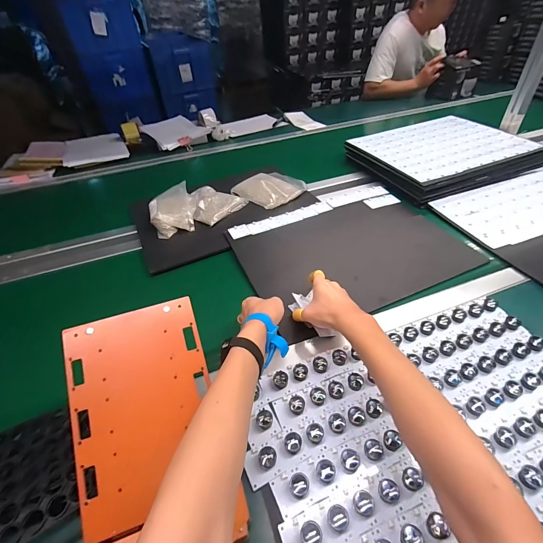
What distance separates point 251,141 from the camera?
1.289 metres

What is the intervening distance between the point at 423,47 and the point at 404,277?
5.185ft

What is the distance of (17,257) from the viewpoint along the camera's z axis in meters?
0.766

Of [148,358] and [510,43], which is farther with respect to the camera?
[510,43]

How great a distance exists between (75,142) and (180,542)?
4.780 ft

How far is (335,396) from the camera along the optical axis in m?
0.458

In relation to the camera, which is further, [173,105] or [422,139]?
[173,105]

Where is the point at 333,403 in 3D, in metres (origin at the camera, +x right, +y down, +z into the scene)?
(0.090, 0.193, 0.452)

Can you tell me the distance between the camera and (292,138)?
1270 mm

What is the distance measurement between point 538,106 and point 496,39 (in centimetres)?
46.1

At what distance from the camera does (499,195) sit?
836 millimetres

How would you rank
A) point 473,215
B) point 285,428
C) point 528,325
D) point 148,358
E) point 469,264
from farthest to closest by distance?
point 473,215 → point 469,264 → point 528,325 → point 285,428 → point 148,358

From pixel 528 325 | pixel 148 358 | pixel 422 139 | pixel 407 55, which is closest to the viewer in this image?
pixel 148 358

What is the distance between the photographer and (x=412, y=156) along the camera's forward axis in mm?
916

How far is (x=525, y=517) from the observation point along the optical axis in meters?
0.236

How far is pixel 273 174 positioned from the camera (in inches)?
37.39

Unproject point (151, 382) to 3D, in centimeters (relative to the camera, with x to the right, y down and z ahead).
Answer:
(-14.7, 13.6, 38.0)

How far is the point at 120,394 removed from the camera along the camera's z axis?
37.2 centimetres

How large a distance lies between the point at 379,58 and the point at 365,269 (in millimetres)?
1380

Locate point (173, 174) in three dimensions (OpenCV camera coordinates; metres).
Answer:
(-0.391, -0.385, 1.224)

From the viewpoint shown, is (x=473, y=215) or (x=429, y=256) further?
(x=473, y=215)

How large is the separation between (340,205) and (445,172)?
0.294 metres

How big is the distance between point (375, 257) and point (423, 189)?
0.253 meters
